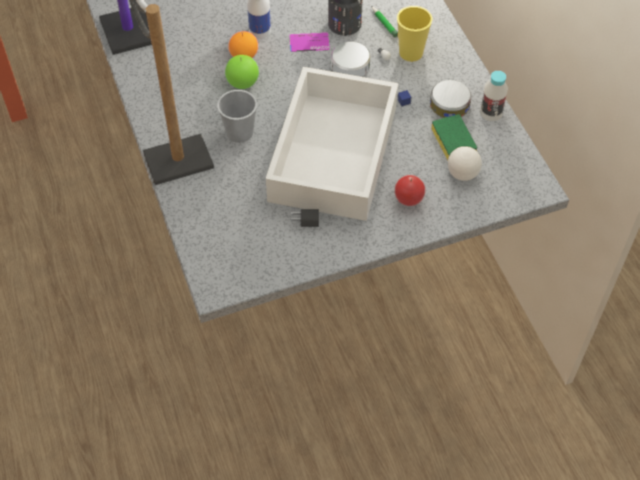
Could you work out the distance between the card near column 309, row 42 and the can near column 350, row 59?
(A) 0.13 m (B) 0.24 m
A

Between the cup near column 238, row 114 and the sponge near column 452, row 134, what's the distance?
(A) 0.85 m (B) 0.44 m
B

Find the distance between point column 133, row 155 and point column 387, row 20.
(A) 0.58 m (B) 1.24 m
B

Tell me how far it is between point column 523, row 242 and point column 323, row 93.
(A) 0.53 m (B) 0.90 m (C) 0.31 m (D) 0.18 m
B

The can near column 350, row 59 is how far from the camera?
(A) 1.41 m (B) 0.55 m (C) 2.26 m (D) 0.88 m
C

